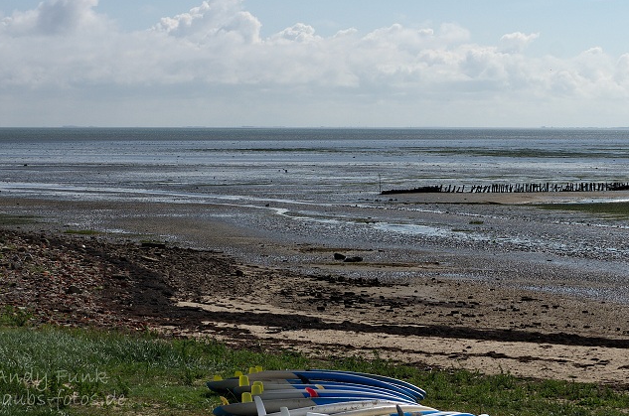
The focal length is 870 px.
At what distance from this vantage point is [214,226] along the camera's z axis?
45747mm

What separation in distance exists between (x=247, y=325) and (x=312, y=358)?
4.96 meters

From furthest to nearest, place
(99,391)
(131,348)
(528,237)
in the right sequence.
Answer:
(528,237)
(131,348)
(99,391)

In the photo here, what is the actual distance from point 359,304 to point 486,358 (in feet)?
23.6

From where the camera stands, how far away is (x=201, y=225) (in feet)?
151

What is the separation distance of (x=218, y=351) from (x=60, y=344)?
3285mm

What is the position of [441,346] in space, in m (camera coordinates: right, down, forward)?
(2.94, 3.20, 20.30)

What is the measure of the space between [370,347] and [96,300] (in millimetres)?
8639

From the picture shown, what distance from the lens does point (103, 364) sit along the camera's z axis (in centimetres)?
1499

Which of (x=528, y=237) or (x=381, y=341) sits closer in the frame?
(x=381, y=341)

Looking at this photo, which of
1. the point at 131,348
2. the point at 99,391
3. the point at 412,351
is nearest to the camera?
the point at 99,391

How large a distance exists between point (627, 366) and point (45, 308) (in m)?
13.6

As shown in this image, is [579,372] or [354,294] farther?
[354,294]

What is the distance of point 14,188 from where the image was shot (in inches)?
2813

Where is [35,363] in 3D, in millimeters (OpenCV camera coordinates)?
(-4455, 2488, 13669)

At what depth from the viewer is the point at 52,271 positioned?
26.8 metres

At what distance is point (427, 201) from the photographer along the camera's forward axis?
61.7 m

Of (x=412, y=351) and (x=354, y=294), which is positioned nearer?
(x=412, y=351)

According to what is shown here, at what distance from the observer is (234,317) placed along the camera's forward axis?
76.1 ft

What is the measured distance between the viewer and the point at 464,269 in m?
32.6

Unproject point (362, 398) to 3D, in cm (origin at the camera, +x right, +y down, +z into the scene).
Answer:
(70, 280, 1278)

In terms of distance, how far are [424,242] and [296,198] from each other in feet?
81.3

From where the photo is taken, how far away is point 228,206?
57.4 metres
